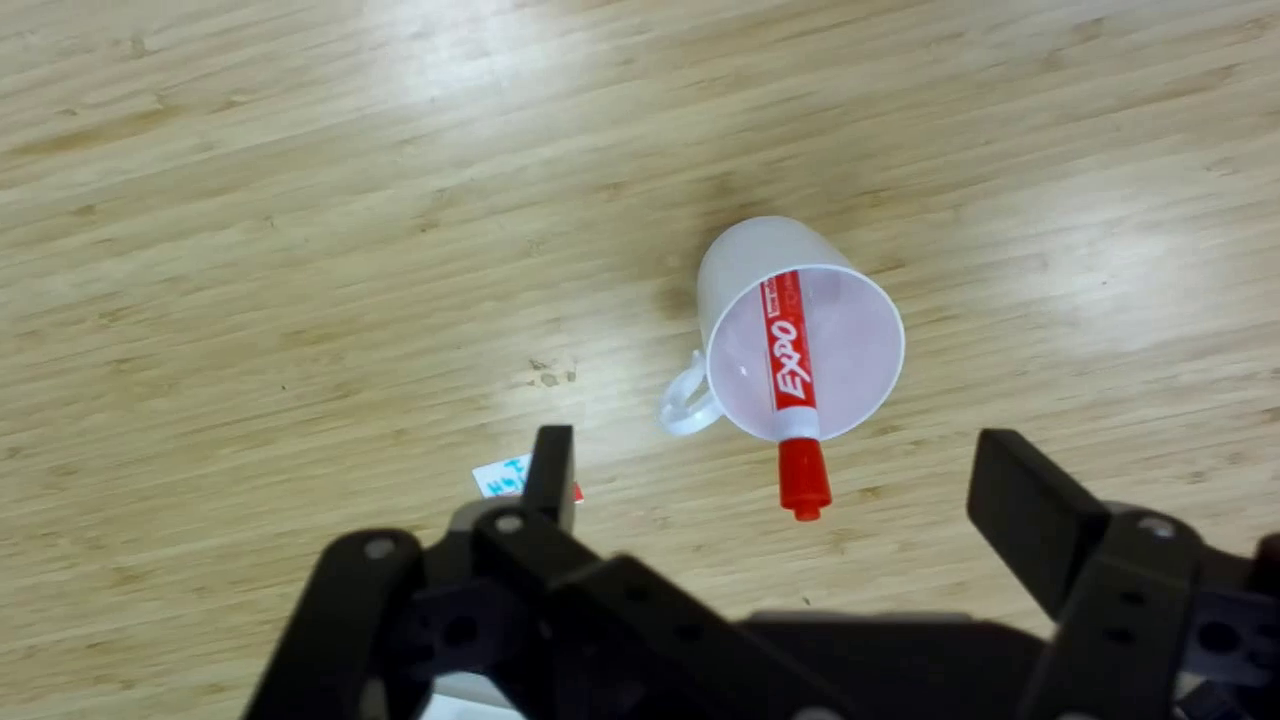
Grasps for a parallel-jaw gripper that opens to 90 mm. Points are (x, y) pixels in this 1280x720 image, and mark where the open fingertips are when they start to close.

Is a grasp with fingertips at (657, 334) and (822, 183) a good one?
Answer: No

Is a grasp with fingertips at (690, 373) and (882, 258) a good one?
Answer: Yes

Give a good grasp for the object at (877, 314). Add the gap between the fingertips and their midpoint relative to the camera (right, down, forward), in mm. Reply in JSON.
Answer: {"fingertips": [[692, 389], [907, 292]], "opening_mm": 90, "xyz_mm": [61, -8, 287]}

